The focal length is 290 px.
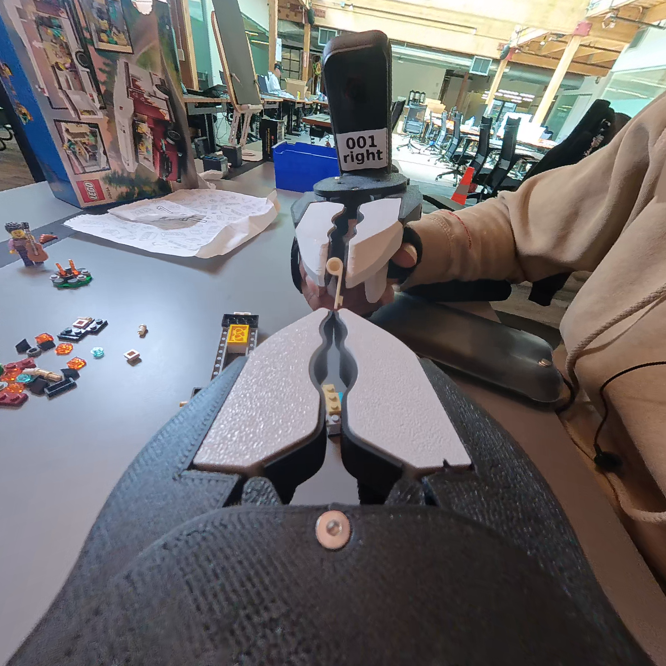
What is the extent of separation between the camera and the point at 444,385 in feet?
0.281

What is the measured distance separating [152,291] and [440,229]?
0.317 metres

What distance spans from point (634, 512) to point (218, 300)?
369mm

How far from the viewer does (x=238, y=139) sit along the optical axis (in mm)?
1163

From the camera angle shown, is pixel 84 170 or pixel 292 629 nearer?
pixel 292 629

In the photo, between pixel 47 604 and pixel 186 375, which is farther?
pixel 186 375

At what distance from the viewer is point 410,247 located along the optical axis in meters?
0.185

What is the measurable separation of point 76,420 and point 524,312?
6.905ft

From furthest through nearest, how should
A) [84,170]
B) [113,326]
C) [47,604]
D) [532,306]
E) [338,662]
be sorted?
1. [532,306]
2. [84,170]
3. [113,326]
4. [47,604]
5. [338,662]

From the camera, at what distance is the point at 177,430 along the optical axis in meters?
0.071

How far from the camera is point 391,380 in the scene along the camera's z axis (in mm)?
87

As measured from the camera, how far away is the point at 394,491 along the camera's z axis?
0.193ft

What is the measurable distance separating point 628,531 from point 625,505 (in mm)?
23

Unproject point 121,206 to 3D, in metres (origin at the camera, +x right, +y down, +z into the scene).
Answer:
(-0.319, -0.192, 0.439)

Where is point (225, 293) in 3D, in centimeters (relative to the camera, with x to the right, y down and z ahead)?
(-12.1, -4.5, 32.6)

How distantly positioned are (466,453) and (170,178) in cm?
66.3

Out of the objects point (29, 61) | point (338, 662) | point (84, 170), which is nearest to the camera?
point (338, 662)

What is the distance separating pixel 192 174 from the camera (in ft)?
1.894

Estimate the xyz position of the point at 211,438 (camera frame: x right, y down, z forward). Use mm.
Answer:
(-29, 25, 70)

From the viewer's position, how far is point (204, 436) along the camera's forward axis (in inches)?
2.76

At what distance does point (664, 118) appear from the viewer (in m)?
0.233

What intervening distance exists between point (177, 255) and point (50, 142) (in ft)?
0.802
